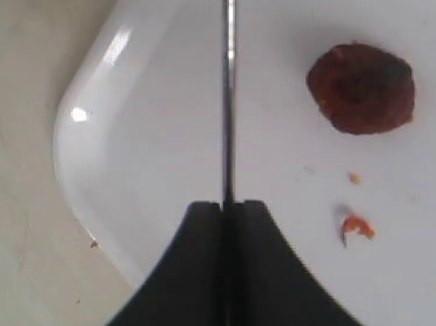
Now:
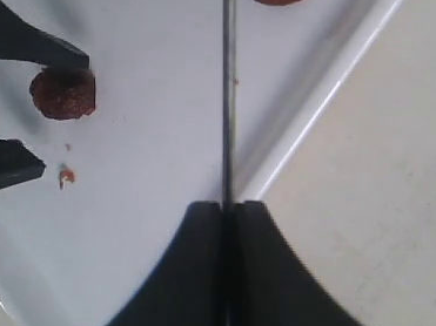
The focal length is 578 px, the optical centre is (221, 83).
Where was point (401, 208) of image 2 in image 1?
out of view
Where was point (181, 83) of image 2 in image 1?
out of view
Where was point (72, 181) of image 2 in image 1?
[368, 235]
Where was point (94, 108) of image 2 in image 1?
[409, 119]
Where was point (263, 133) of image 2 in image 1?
out of view
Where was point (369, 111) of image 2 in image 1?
out of view
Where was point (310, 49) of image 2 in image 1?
out of view
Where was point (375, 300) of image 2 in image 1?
out of view
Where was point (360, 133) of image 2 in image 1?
out of view
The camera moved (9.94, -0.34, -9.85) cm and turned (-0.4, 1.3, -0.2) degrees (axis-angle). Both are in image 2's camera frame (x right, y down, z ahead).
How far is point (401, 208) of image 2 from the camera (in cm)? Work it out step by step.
Match in image 1: out of view, so can't triangulate
Depth ≈ 18.5 cm
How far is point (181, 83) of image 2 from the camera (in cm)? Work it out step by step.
Match in image 1: out of view, so can't triangulate
Depth ≈ 22.9 cm
